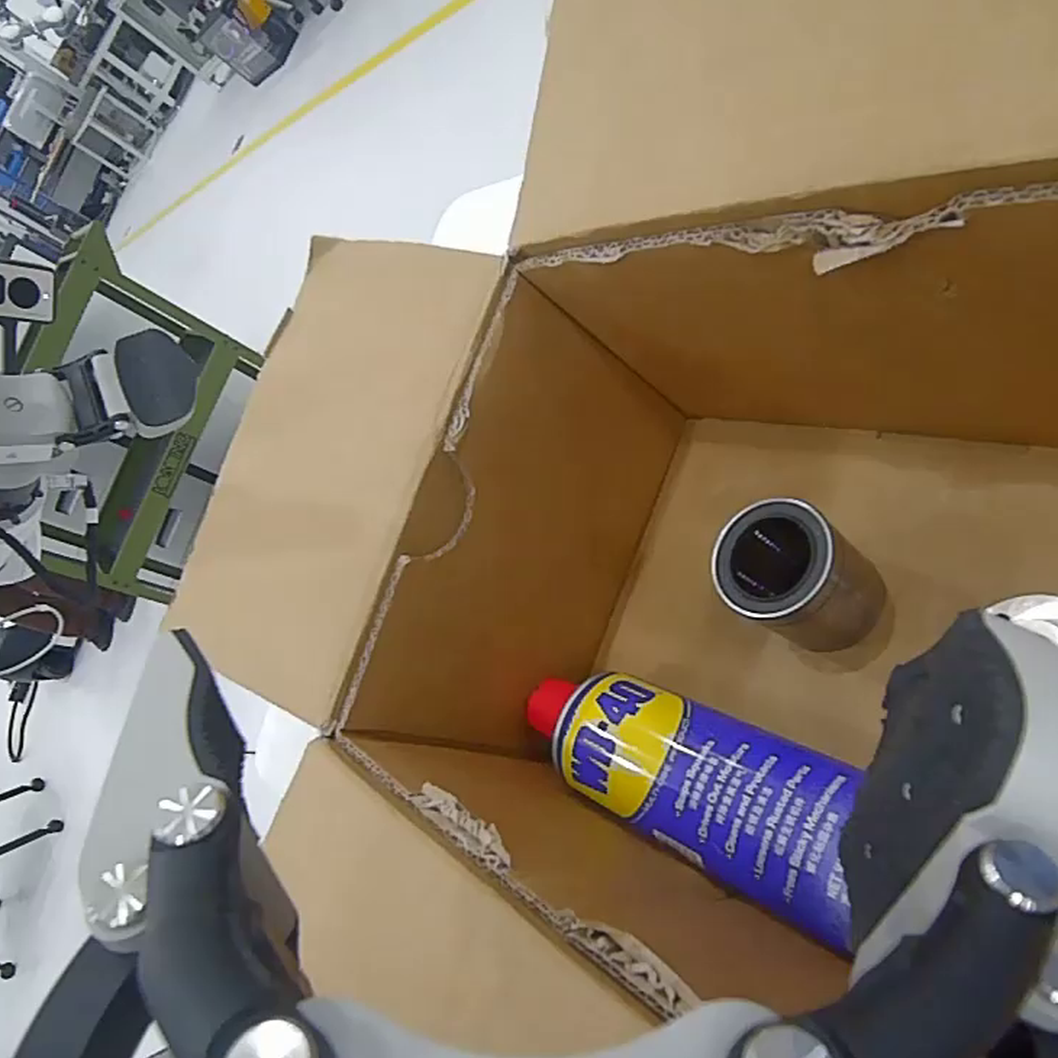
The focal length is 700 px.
Camera distance of the spray can at (750, 803), in centimeters? Round it. Say it as you would aloud. -> twenty-seven centimetres
Find the true width of the dark metal cylinder at (789, 570). I need it in centimeters. Round it. Say it as you would aloud. -> five centimetres
The length of the dark metal cylinder at (789, 570) is what, in centimeters? Round it. Say it as you would aloud. -> eight centimetres
